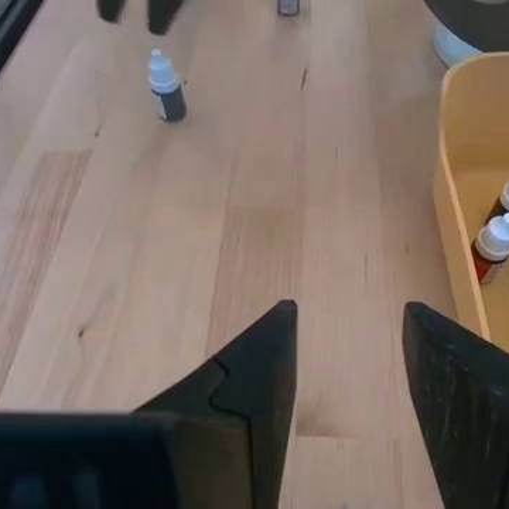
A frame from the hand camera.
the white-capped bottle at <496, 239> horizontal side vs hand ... right
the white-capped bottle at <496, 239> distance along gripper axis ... 4.3 in
